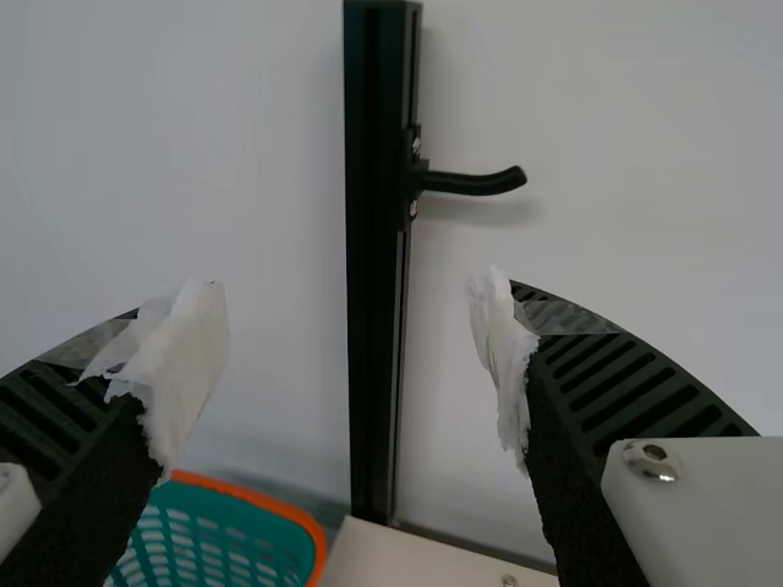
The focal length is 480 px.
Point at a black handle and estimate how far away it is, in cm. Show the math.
Location: (502, 182)
Opposite edges: (417, 185), (526, 179)
Apparent size = √((526 − 417)² + (185 − 179)²) = 109 px
True size ≈ 7.5 cm
Distance from the camera = focal length × true size ÷ apparent size = 480 × 7.5 ÷ 109 = 33.0 cm
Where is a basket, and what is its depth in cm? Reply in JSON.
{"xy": [204, 531], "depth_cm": 48.2}
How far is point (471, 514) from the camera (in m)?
0.51
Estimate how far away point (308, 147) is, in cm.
39.4
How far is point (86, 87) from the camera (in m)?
0.43
